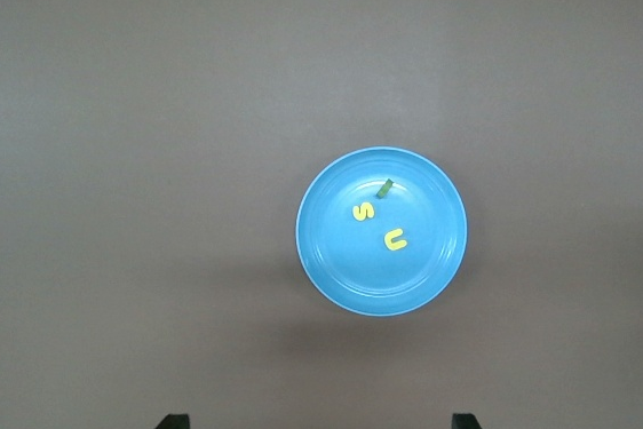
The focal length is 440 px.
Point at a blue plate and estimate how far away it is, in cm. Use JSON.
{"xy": [381, 256], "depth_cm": 53.5}
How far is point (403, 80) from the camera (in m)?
0.507
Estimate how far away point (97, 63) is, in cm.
50.4
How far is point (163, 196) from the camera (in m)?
0.531
